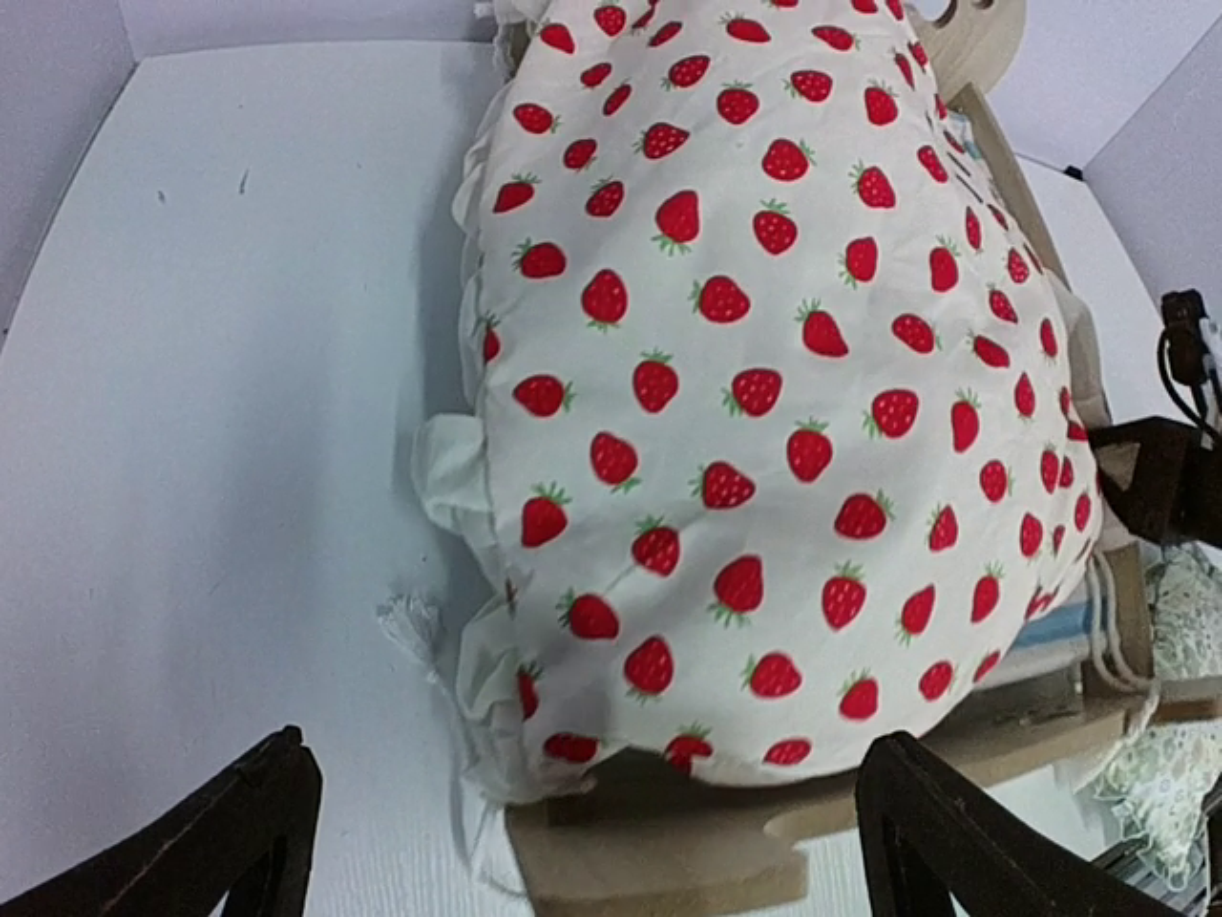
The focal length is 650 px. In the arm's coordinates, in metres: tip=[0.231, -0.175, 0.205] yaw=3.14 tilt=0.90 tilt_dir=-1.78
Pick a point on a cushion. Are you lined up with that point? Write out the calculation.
Cushion: pixel (764, 381)
Going straight down, the gripper lands at: (482, 746)
Gap right in the picture ≈ 0.072 m
Gap up in the picture ≈ 0.115 m
Picture right, in the arm's axes = (cos(yaw), sin(yaw)) = (cos(3.14), sin(3.14)) = (-1.000, 0.002)
Picture up, in the arm's axes = (-sin(yaw), cos(yaw)) = (-0.002, -1.000)
Move = gap right · picture right + gap up · picture up = 0.072 · (-1.000, 0.002) + 0.115 · (-0.002, -1.000) = (-0.072, -0.115) m
Goal = tip + move = (0.231, -0.175) + (-0.072, -0.115) = (0.159, -0.290) m
Distance to move = √((-0.072)² + (-0.115)²) = 0.136 m
Lined up (within 0.02 m)? 0.136 ≥ 0.02, so no
